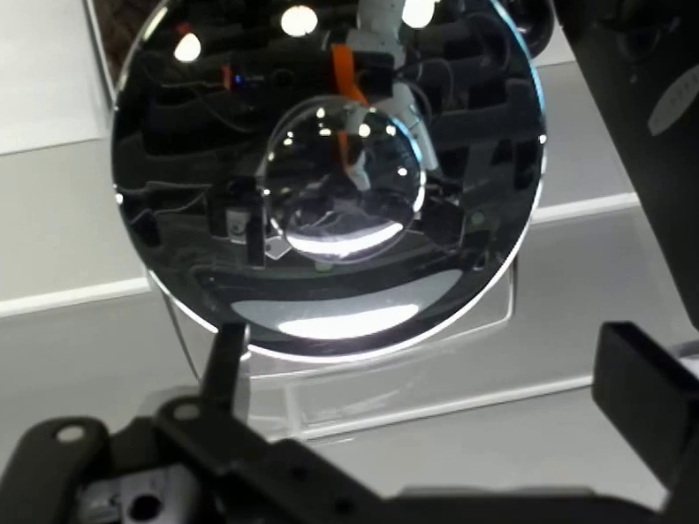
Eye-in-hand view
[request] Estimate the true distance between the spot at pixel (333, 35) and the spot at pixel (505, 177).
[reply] 2.6 inches
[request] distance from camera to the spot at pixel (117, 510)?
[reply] 4.3 inches
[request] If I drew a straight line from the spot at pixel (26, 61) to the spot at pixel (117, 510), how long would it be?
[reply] 11.3 inches
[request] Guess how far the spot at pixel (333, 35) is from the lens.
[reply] 6.8 inches
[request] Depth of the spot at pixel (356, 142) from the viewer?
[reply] 7.0 inches
